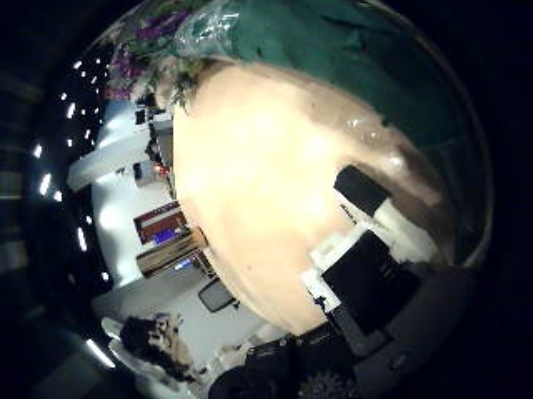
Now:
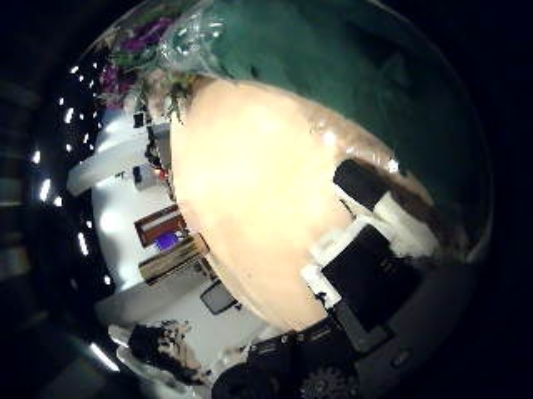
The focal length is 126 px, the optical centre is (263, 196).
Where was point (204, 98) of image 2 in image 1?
[208, 88]
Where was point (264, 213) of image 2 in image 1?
[264, 197]
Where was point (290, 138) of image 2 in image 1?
[291, 119]
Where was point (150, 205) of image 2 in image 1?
[150, 202]
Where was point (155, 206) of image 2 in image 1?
[155, 203]
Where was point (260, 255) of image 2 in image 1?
[259, 244]
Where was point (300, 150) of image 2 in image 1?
[300, 129]
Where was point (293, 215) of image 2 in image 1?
[294, 196]
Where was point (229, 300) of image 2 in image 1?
[227, 298]
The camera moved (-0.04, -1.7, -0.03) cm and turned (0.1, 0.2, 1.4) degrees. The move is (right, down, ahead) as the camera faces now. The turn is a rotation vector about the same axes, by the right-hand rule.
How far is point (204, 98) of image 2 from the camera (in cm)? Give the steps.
In image 1: (208, 88)
Lens distortion: too large to triangulate
Estimated depth ≈ 14.2 cm
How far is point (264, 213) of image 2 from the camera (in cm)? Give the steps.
In image 1: (264, 197)
Lens distortion: small
Corrected for the turn = (264, 197) rotated by (-0.1, -0.2, -1.4) degrees = (264, 197)
Disparity in y = 197 − 213 = -16 px
Pixels from centre = 197 − 196 = 1 px
Depth = (focal length × move down − pixels from centre × move ahead) / disparity = (126 × (-1.7) − 1 × (-0.03)) / (-16) = (-214.2 − (-0.03)) / (-16) = -214.17 / (-16) = 13.4 cm
